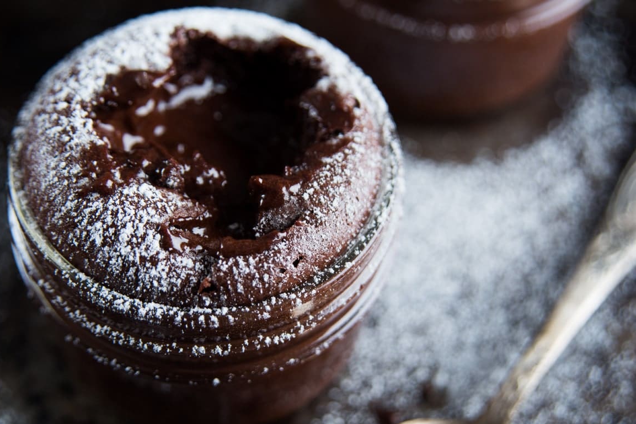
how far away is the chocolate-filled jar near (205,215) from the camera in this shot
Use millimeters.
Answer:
186 mm.
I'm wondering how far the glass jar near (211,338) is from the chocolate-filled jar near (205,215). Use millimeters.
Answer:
22 mm.
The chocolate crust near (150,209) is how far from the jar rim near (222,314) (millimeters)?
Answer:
22 mm.
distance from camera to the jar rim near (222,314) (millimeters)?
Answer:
176 mm.
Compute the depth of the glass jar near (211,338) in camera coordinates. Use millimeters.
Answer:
179 mm.
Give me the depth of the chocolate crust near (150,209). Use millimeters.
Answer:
181 mm.
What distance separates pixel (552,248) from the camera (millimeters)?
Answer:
250 mm.
